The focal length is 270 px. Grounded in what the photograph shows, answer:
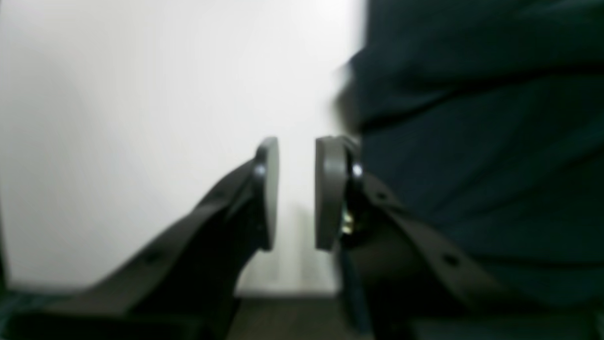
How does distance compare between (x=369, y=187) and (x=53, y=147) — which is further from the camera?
(x=53, y=147)

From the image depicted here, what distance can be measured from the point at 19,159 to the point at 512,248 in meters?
0.348

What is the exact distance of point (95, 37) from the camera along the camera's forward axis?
0.181 m

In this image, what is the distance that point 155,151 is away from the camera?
0.611 ft

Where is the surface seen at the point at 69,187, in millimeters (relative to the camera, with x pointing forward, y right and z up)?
(194, -170, -13)

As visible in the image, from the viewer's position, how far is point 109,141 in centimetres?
18.8

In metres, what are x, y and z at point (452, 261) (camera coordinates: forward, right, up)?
(0.062, 0.035, -0.021)

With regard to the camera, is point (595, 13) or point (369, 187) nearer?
point (369, 187)

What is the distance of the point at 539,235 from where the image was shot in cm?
16.7

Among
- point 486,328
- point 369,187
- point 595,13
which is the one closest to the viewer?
point 486,328

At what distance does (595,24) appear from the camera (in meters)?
0.149

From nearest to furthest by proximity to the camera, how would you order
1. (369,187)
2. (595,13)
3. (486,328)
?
(486,328), (369,187), (595,13)

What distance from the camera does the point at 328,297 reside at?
0.185m

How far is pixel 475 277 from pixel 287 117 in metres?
0.139

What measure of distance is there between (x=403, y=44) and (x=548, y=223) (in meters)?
0.145

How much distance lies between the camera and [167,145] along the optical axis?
185 mm

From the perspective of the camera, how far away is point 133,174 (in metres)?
0.189

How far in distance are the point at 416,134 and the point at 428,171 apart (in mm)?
24

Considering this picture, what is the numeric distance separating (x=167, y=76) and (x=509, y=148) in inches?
8.75

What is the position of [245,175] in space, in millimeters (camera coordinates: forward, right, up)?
(97, -20, -2)

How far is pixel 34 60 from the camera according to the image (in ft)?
0.612

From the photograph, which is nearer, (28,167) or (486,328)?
(486,328)

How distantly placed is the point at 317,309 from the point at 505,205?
5.57 inches
